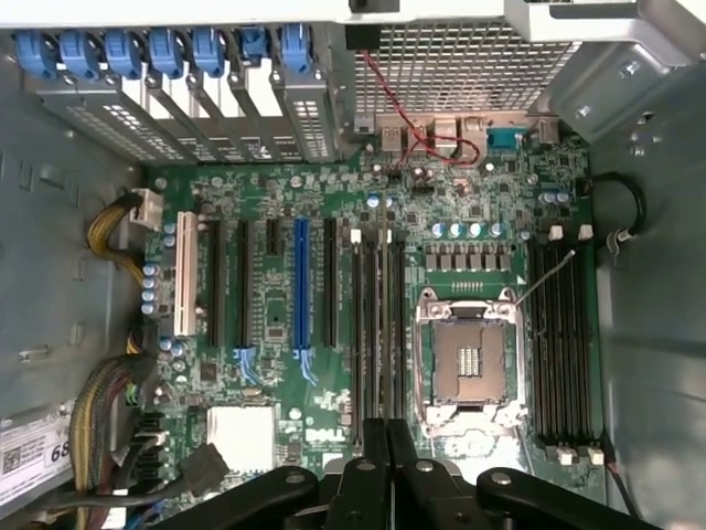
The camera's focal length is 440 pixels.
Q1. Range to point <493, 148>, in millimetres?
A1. 313 millimetres

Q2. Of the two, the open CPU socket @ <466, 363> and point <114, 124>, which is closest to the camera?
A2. point <114, 124>

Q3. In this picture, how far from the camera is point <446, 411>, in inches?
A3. 11.7 inches

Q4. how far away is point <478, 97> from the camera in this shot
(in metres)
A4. 0.262 metres

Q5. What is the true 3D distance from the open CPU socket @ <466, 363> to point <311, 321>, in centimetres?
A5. 11.2 centimetres

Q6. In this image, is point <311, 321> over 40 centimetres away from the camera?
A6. no

